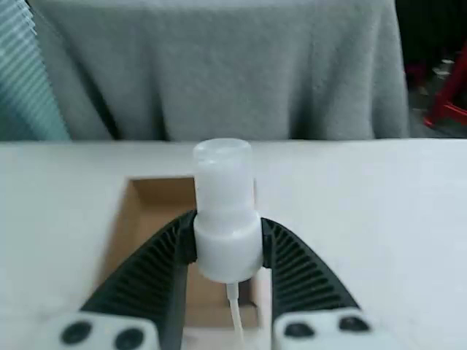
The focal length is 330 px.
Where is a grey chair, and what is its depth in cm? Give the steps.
Position in the image: (220, 65)
Edge pixels: (47, 70), (403, 70)
Size in pixels = 403 - 47 = 356 px
Physical size ≈ 52.5 cm
Depth = focal length × physical size / size in pixels = 330 × 52.5 / 356 = 48.7 cm
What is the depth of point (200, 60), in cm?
44.8
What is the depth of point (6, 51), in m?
0.85
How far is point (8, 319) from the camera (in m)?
0.35
